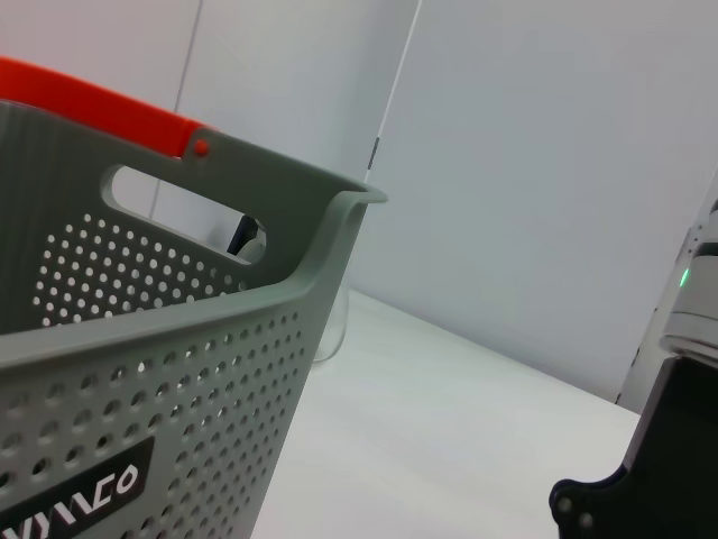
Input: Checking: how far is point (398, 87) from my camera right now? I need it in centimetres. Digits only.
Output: 86.2
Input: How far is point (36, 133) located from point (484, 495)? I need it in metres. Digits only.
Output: 0.369
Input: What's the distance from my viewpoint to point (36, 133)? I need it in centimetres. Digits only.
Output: 39.9
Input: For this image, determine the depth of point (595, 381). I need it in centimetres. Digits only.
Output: 82.7
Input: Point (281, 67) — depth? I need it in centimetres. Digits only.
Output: 66.2
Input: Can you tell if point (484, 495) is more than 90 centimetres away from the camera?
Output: no
